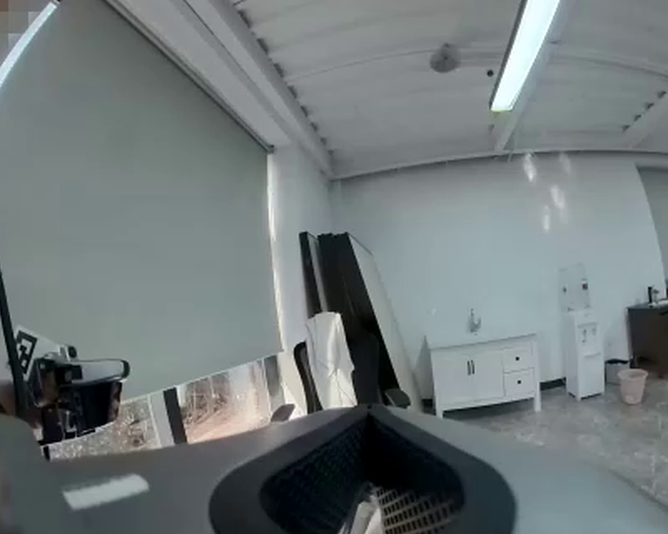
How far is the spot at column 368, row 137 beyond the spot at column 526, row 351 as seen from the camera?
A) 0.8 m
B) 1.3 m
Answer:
A
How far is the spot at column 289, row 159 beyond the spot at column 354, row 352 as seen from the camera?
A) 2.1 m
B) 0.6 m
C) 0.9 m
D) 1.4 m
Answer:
B
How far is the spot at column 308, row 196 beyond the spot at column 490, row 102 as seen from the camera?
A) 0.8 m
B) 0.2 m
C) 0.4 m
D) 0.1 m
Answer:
A
